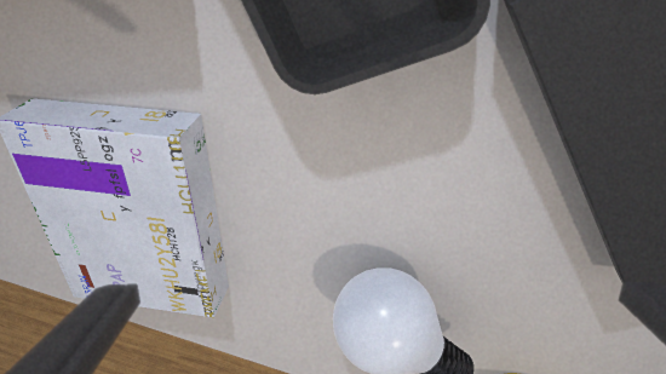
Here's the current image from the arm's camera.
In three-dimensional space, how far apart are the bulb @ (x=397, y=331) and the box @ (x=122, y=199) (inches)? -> roughly 6.0 inches
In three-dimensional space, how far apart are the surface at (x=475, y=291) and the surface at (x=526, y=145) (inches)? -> roughly 3.8 inches
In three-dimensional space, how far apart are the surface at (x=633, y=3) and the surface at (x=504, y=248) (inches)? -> roughly 5.3 inches
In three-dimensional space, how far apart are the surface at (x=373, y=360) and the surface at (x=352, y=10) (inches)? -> roughly 6.4 inches
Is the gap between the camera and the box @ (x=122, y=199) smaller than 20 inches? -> Yes
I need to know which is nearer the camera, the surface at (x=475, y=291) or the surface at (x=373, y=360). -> Looks like the surface at (x=373, y=360).
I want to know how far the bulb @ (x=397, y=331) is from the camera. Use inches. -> 8.7 inches or so.
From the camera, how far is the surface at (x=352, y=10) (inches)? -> Its depth is about 7.3 inches.
